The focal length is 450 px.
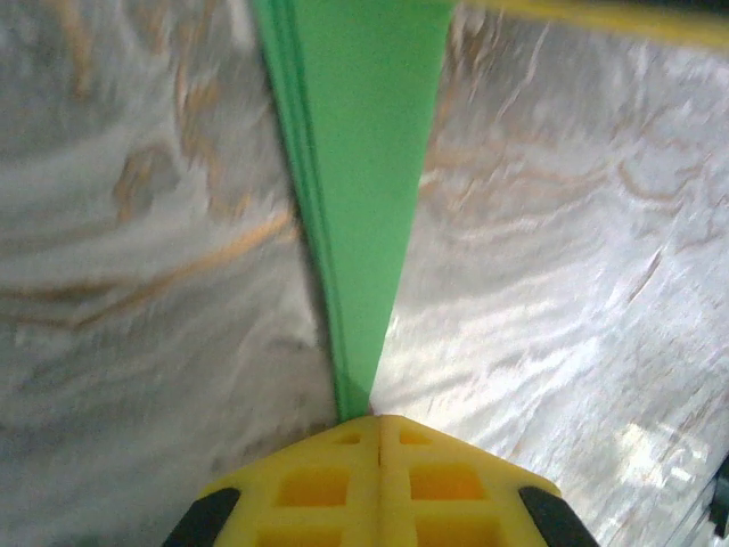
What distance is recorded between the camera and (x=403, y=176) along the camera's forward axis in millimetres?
82

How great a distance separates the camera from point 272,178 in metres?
0.07

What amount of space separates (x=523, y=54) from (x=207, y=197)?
2.83 inches

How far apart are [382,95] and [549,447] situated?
0.406 ft

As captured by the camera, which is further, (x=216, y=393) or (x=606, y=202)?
(x=606, y=202)

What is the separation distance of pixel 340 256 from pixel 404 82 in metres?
0.03

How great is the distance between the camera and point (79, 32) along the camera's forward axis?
50 mm

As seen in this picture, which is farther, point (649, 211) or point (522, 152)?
point (649, 211)

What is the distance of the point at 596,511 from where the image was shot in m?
0.18

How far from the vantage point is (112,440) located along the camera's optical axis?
2.47 inches

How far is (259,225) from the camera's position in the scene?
68 mm

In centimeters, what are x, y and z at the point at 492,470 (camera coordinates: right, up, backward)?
(1.8, -2.9, -6.7)

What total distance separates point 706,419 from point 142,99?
31.3 centimetres

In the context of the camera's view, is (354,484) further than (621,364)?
No

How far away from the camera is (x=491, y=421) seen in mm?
120

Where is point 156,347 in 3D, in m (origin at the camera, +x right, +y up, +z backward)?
(-0.030, -0.010, -0.063)

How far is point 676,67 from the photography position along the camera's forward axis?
0.13 metres
